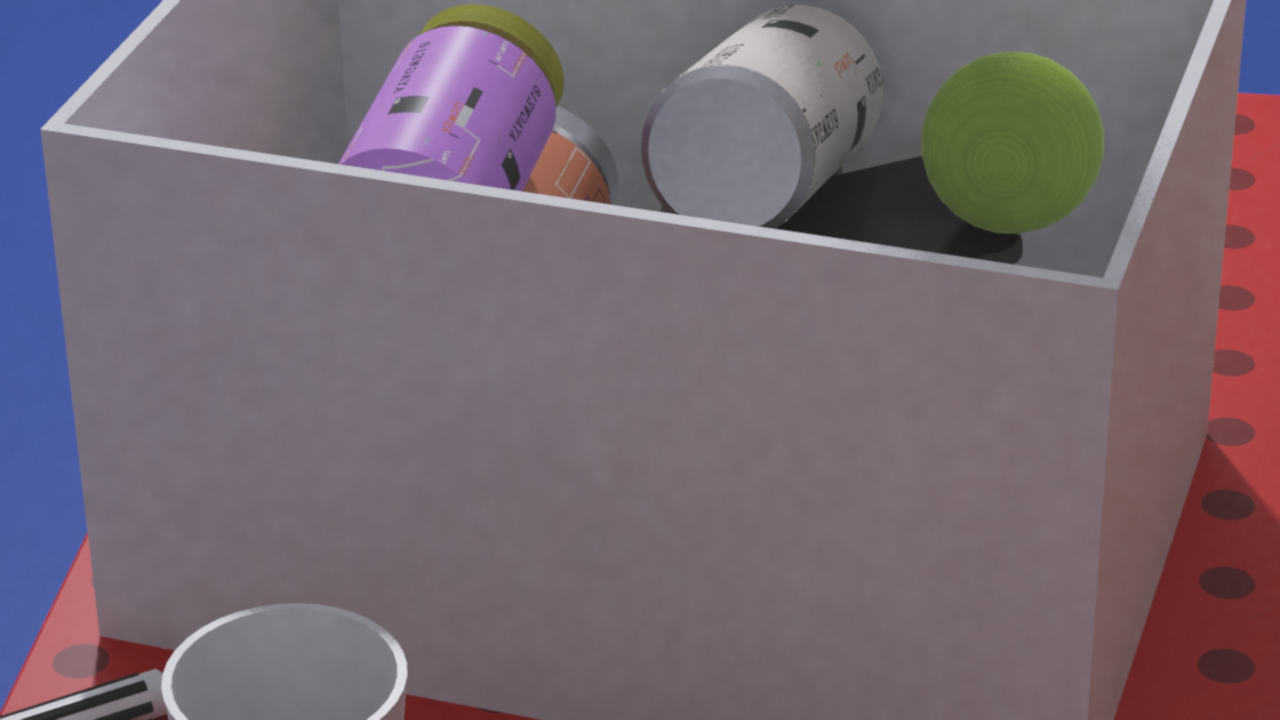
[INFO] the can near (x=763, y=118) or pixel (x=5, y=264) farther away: pixel (x=5, y=264)
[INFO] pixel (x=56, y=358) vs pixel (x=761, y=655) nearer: pixel (x=761, y=655)
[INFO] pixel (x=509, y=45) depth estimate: 4 feet
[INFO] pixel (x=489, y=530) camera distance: 4 feet
